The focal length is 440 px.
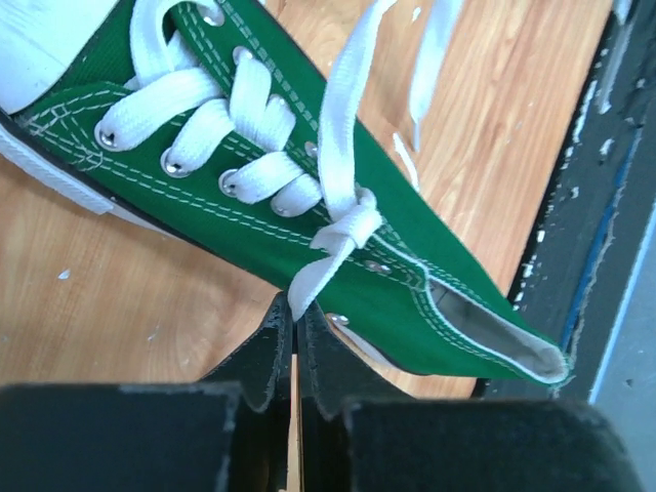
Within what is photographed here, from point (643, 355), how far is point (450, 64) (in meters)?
0.312

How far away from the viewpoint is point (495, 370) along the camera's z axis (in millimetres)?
184

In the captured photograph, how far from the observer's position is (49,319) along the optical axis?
150 millimetres

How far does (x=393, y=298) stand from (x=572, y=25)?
22.9 cm

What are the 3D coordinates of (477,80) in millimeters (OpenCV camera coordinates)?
(80, -89, 244)

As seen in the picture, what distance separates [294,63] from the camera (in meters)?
0.147

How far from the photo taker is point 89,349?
15.8cm

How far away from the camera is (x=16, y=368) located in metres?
0.147

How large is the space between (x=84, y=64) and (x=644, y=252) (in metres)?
0.400

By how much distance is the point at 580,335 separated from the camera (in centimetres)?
32.8

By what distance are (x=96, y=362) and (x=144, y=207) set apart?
2.75 inches

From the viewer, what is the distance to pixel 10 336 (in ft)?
0.474

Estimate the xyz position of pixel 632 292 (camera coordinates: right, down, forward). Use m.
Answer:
(0.238, 0.037, 0.359)

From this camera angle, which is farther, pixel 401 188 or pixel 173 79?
pixel 401 188

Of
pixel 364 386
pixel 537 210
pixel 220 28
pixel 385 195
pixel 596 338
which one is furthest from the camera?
pixel 596 338

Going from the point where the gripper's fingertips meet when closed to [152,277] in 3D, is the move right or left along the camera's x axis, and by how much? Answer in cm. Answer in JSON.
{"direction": "left", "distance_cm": 5.7}

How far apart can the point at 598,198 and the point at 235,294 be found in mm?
269

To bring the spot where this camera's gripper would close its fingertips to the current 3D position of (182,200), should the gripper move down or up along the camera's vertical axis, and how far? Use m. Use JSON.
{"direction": "up", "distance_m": 0.032}

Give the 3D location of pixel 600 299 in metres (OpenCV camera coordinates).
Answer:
(0.199, 0.040, 0.335)

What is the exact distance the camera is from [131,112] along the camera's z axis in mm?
110

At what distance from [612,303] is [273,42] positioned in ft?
1.070

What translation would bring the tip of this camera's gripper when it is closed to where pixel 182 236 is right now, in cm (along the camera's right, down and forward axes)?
(-3.9, -2.2, 0.1)

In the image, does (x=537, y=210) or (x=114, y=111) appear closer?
(x=114, y=111)

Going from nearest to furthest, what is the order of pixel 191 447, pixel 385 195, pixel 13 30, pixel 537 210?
pixel 191 447, pixel 13 30, pixel 385 195, pixel 537 210

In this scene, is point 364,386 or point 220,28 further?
point 220,28

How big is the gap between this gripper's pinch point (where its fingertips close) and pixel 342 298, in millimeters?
22

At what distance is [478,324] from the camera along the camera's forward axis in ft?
0.595
